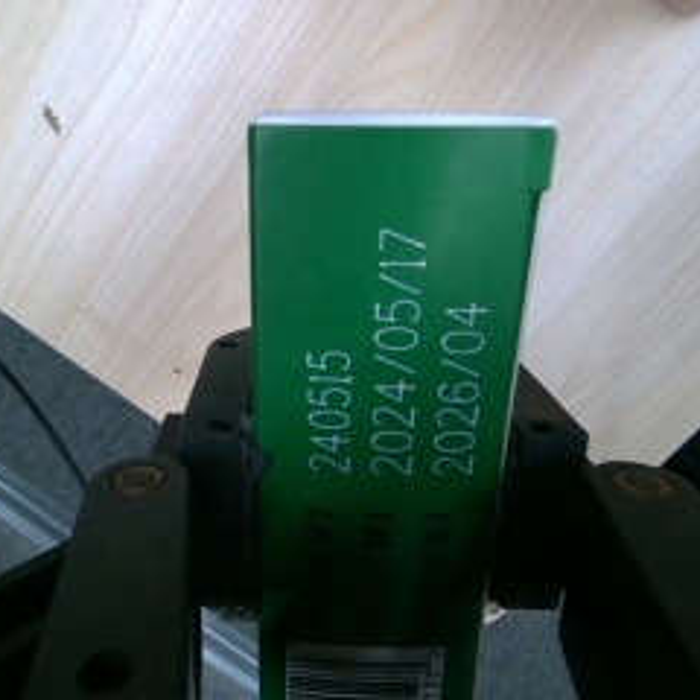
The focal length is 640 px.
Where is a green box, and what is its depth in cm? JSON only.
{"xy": [395, 196], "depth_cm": 6.7}
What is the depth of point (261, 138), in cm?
6.6
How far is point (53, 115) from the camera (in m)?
0.336
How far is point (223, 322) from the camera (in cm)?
35.9
